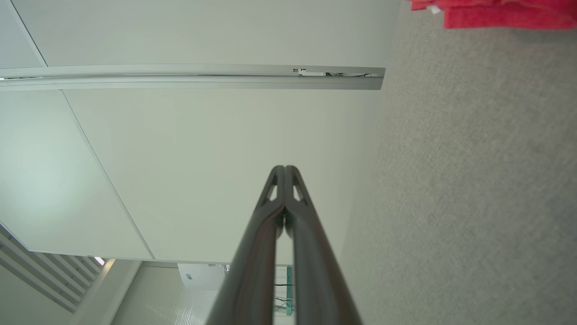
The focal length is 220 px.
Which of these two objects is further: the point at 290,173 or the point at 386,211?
the point at 386,211

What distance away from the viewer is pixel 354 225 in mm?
484

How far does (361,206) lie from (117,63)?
788mm

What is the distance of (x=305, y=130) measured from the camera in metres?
0.756

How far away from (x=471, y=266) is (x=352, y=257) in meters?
0.362

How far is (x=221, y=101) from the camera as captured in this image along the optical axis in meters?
0.704

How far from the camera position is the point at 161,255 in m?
1.218

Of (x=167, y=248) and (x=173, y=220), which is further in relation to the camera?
(x=167, y=248)

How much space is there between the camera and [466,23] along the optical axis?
0.108m

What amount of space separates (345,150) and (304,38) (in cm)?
38.9

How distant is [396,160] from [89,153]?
1057 millimetres

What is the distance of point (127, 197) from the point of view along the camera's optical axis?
962 mm

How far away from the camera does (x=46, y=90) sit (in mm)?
692

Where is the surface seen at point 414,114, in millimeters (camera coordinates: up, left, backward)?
(50, -141, -242)

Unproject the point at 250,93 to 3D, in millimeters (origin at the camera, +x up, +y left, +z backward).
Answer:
(208, 115, -689)

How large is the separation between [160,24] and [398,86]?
0.632m

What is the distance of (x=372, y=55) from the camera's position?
61.6cm

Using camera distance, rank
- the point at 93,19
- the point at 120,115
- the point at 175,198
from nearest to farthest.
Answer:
the point at 93,19 < the point at 120,115 < the point at 175,198

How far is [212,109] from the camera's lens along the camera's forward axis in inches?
28.38

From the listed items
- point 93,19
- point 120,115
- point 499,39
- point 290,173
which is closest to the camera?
point 290,173

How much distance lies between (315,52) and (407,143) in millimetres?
462

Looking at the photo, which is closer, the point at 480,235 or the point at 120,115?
the point at 480,235

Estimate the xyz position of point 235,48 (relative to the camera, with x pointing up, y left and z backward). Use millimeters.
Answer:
(314, 144, -619)
